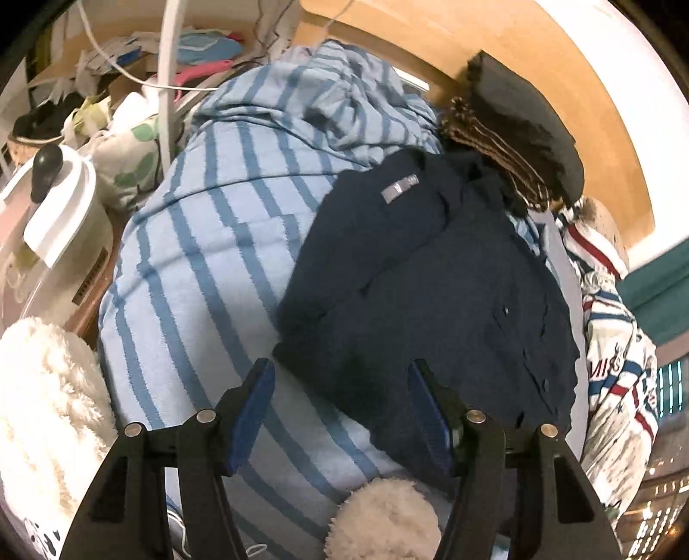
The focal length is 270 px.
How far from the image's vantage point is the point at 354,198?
257 mm

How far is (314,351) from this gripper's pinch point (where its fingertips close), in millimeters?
77

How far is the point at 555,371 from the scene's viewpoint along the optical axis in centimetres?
35.9

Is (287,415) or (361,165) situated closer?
(287,415)

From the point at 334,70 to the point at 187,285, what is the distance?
0.342m

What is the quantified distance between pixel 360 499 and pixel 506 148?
21.11 inches

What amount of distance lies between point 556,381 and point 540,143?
414 mm

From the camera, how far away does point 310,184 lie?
0.273 m

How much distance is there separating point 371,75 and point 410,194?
0.263 metres

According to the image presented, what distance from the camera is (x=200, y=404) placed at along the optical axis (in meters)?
0.162

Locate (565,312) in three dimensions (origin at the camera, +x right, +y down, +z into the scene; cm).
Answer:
(49.2, 5.2, 43.9)

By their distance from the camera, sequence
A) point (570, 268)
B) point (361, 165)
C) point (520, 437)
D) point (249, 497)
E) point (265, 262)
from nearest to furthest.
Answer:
point (520, 437) → point (249, 497) → point (265, 262) → point (361, 165) → point (570, 268)

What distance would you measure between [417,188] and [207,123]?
293 mm

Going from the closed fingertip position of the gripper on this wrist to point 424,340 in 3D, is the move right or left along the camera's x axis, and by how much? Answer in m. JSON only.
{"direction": "right", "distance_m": 0.079}

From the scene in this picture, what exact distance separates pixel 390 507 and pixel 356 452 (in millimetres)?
65

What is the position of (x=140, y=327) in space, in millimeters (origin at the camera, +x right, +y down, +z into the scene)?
(-161, 29, 162)

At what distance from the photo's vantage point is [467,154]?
1.230ft

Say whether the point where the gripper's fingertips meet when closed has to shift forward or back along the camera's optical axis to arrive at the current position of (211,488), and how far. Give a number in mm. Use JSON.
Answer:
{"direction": "back", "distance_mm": 87}

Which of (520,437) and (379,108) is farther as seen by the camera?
(379,108)

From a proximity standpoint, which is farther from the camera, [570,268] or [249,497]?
[570,268]

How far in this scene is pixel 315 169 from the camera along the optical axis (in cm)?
27.4

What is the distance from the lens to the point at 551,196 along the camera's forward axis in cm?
37.1

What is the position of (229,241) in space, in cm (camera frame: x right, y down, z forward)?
(-9.6, -4.0, 20.4)

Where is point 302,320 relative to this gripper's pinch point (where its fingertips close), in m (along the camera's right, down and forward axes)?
(-0.034, -0.010, 0.083)

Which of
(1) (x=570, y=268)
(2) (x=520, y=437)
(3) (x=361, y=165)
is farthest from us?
(1) (x=570, y=268)

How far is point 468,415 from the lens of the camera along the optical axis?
0.237 ft

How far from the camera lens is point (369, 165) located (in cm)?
31.0
